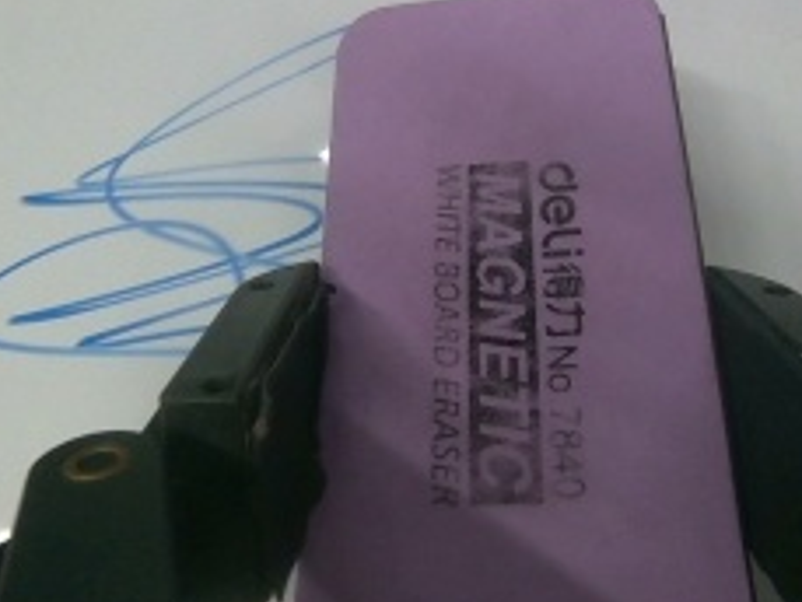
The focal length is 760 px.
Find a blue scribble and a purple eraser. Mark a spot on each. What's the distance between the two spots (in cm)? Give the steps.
Blue scribble: pixel (208, 215), depth: about 14.7 cm
Purple eraser: pixel (523, 575), depth: about 7.6 cm
Offset across the image: about 6.8 cm
Depth offset = 14.7 - 7.6 = 7.1 cm
Total distance = sqrt(offset across the image^2 + depth offset^2) = sqrt(6.8^2 + 7.1^2) = 9.8 cm
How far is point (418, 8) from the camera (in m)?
0.10
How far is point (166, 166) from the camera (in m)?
0.15
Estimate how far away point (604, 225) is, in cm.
8.7
